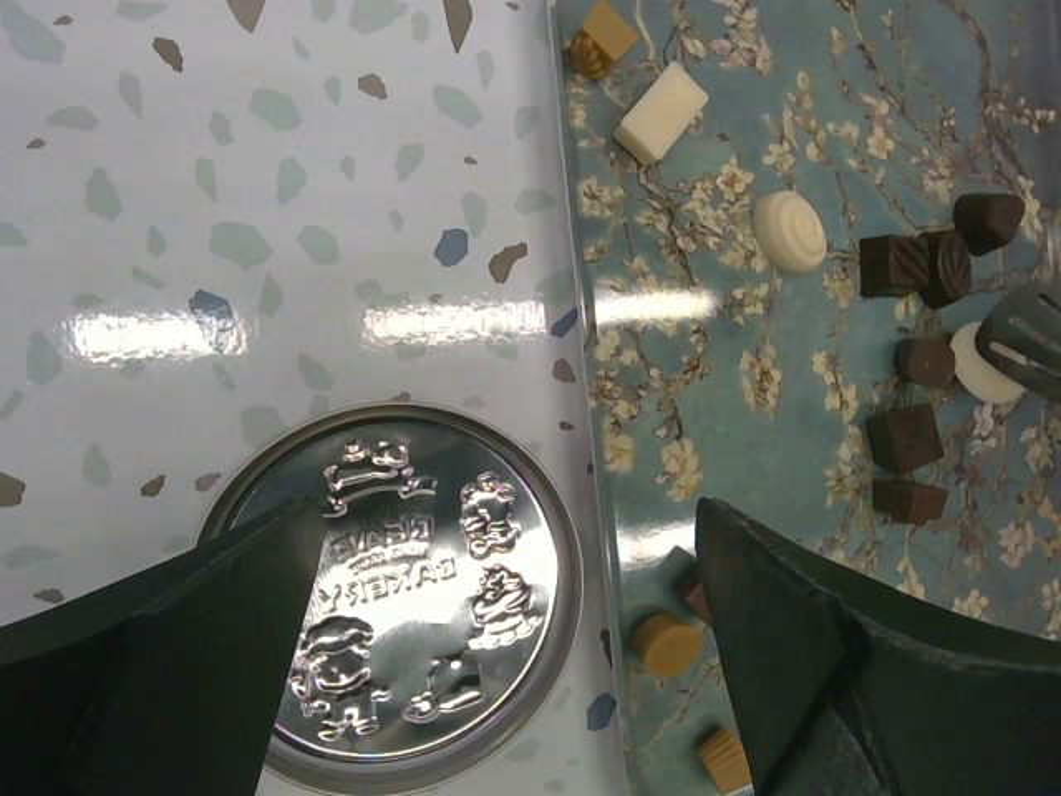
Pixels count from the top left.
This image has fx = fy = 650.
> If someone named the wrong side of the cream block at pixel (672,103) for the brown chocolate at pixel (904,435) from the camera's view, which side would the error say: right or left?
Left
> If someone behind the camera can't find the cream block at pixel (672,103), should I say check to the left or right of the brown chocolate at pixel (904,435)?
Left
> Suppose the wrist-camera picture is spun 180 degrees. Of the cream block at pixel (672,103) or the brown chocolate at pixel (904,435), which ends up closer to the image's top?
The brown chocolate
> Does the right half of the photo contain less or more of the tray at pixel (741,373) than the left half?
More
